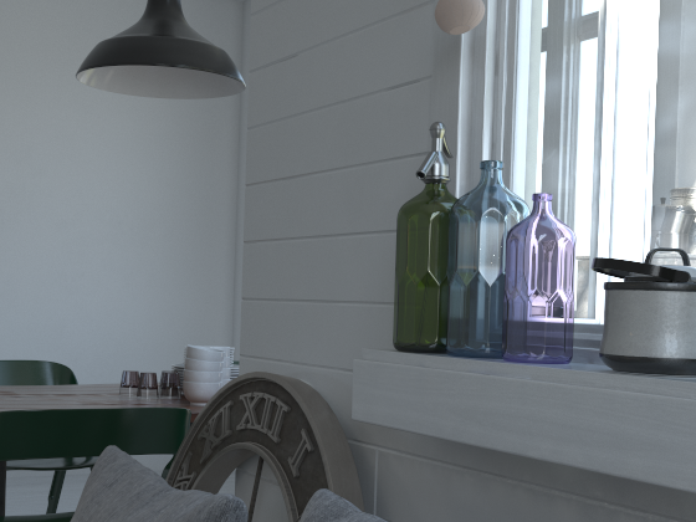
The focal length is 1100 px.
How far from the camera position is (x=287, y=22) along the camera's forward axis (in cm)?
272

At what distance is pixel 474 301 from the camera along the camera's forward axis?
322 inches

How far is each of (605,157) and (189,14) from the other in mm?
7025

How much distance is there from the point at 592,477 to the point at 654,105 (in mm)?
593

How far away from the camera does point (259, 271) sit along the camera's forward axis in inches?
110

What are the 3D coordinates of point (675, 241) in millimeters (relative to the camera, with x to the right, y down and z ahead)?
(500, -29, 1694)

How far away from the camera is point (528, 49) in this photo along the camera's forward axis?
6.64 ft

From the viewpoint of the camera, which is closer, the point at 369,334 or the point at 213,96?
the point at 369,334

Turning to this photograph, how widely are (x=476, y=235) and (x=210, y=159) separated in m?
2.13

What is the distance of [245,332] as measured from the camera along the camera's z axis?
285 centimetres

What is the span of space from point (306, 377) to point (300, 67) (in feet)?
2.42

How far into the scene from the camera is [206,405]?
2863 mm

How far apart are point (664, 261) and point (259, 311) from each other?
1.30 meters

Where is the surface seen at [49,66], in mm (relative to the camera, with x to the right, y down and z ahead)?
(-2132, -1383, 7907)

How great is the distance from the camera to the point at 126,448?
123 inches

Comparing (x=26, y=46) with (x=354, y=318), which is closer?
(x=354, y=318)

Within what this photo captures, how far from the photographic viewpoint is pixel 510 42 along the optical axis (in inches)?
80.9

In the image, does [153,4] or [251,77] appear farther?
[153,4]

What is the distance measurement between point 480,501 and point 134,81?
3.04m

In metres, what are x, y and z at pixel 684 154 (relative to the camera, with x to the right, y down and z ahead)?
(0.51, -0.16, 1.69)

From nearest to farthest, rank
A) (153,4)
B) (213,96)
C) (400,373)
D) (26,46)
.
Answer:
1. (400,373)
2. (153,4)
3. (213,96)
4. (26,46)

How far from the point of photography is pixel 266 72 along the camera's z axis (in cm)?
281

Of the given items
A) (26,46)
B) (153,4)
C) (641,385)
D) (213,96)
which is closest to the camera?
(641,385)
